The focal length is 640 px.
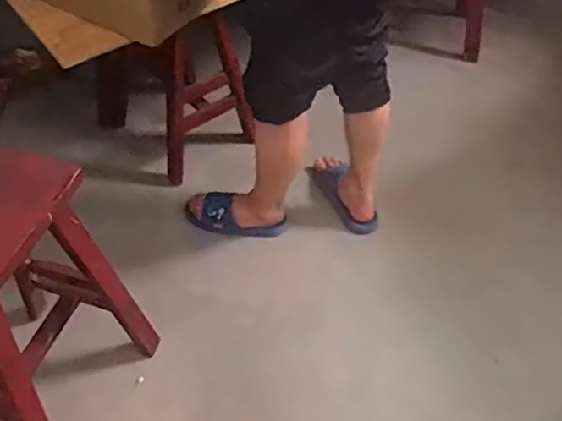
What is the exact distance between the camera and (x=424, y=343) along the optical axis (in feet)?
4.98

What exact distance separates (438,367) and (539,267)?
0.42m

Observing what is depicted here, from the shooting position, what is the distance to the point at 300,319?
151.9cm

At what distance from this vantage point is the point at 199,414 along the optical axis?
1.38 meters

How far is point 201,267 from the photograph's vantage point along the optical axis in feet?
5.24

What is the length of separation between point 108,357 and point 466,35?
1.66 m

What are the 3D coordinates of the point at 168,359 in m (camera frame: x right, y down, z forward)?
(-0.256, 0.336, 1.429)

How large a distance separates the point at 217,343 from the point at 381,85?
68.3 centimetres

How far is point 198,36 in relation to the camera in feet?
5.49

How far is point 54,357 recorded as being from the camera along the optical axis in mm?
1319

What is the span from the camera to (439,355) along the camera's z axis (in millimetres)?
1500

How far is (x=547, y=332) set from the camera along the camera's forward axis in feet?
5.12

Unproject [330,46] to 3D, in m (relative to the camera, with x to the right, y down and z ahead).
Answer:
(0.086, -0.300, 1.193)

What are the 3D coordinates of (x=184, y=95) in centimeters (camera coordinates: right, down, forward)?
(-26.6, -31.3, 172.6)

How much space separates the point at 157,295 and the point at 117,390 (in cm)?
24.1

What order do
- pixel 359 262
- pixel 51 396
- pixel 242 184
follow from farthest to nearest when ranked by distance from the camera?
pixel 242 184, pixel 359 262, pixel 51 396

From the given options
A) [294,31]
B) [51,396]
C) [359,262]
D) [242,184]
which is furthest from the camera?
[242,184]

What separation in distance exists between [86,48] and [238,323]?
707mm

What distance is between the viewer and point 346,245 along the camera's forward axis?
1.68 metres

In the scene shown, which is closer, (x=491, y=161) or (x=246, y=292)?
(x=246, y=292)

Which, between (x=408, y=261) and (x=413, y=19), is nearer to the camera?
(x=408, y=261)

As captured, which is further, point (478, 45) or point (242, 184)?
point (478, 45)

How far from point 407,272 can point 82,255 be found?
0.82 m
